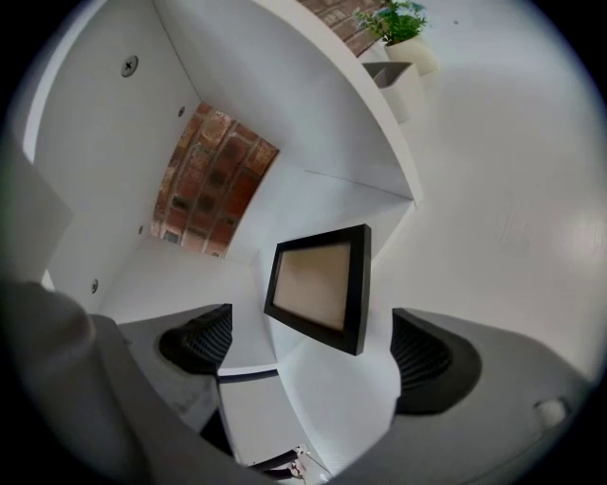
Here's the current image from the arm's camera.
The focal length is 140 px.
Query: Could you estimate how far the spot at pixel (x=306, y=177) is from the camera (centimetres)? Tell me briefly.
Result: Along the camera's viewing axis, the spot at pixel (x=306, y=177) is 27.2 cm out.
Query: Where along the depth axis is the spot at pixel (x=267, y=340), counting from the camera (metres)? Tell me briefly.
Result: The spot at pixel (x=267, y=340) has a depth from the camera of 0.190 m.
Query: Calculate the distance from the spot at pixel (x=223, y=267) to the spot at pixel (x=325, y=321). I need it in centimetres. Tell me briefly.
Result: From the spot at pixel (x=223, y=267) to the spot at pixel (x=325, y=321) it is 24.3 cm.
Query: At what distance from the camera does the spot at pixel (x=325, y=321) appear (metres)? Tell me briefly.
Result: In camera coordinates, the spot at pixel (x=325, y=321) has a depth of 0.127 m.
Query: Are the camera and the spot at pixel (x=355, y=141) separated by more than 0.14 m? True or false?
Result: false
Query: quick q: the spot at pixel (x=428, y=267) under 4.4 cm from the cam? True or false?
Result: false
